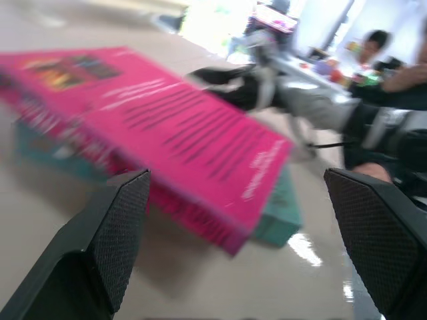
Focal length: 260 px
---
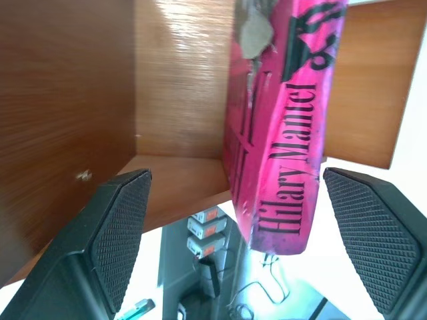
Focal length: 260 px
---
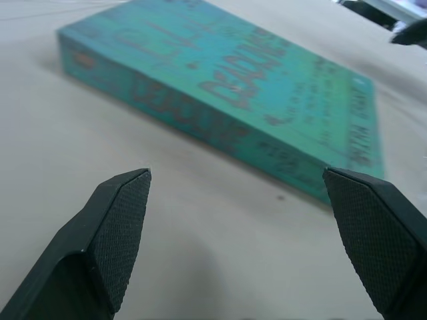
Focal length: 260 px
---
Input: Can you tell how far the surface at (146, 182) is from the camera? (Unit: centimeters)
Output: 9.6
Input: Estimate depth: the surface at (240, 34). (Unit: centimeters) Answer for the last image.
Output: 24.7
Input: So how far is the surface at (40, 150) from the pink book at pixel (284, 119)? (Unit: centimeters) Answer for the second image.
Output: 10.5
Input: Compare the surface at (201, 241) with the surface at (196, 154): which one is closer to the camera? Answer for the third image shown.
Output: surface at (201, 241)
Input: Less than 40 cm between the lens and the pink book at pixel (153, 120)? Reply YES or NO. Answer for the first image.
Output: YES.
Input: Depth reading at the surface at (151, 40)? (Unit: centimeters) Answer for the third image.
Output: 18.3
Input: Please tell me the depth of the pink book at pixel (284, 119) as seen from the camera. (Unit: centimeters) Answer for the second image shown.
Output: 10.3
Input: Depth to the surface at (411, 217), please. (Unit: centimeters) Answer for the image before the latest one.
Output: 6.6
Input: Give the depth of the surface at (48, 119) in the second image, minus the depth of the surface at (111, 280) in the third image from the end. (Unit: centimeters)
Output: 5.4
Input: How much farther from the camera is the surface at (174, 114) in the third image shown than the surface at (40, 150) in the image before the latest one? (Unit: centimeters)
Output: 5.2
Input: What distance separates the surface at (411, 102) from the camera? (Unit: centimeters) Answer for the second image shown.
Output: 24.4
